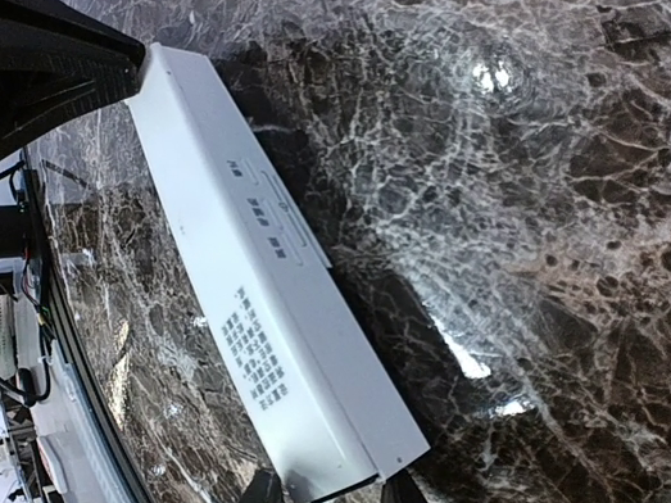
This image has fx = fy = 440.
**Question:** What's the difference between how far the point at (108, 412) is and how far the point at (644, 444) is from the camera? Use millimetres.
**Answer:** 212

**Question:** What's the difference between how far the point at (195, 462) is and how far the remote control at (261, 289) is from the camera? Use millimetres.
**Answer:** 88

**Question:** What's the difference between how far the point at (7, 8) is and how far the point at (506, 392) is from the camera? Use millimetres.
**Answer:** 23

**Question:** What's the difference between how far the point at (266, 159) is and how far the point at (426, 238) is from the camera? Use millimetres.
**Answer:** 26

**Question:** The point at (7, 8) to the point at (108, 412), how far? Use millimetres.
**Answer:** 268

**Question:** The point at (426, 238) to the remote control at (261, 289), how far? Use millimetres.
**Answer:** 38

